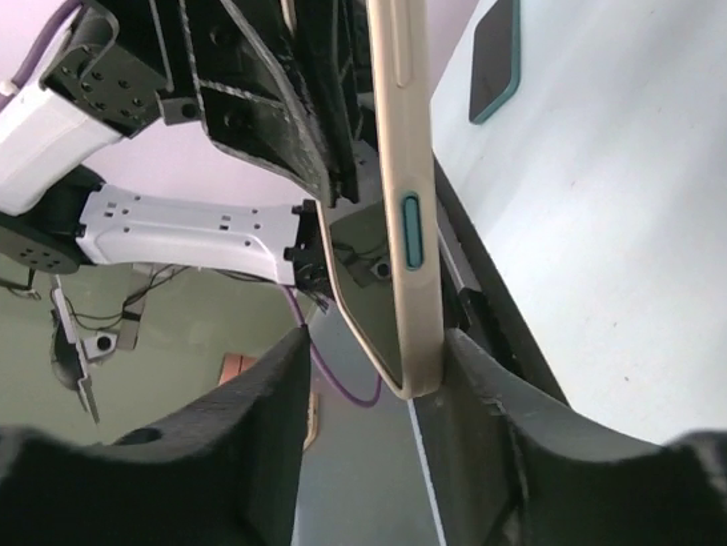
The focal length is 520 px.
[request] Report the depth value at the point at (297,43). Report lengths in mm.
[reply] The camera sees the point at (297,43) at a depth of 160 millimeters.
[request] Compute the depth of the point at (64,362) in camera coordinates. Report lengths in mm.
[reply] The camera is separated from the point at (64,362) by 723 millimeters.
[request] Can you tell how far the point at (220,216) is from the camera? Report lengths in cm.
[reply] Along the camera's viewing axis, the point at (220,216) is 48.8 centimeters out.
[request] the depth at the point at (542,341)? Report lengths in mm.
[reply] The estimated depth of the point at (542,341) from the camera is 366 millimeters.
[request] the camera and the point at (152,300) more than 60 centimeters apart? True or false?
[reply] True.
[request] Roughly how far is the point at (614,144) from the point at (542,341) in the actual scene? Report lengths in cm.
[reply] The 3D distance between the point at (614,144) and the point at (542,341) comes to 14.4 centimeters.
